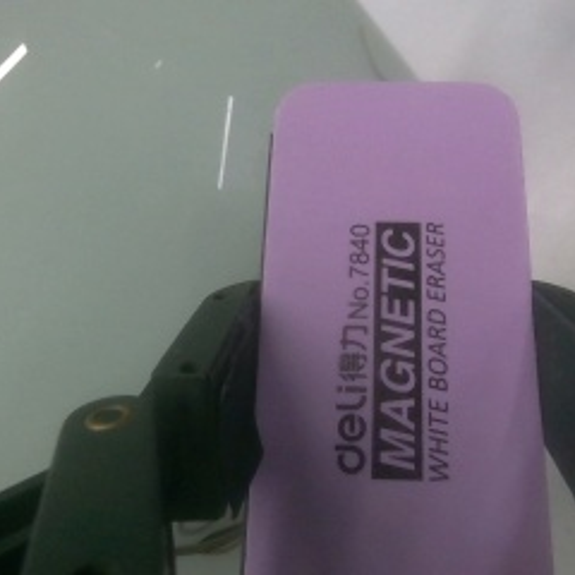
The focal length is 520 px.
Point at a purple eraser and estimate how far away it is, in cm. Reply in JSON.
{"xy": [398, 492], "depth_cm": 7.7}
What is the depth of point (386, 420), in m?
0.079
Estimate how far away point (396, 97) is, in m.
0.092
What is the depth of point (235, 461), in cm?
7.1
